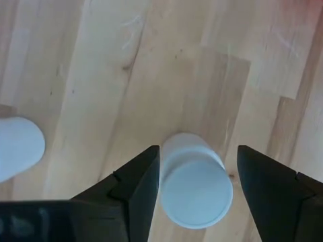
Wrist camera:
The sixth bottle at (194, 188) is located 1.8 centimetres from the end effector's fingertips.
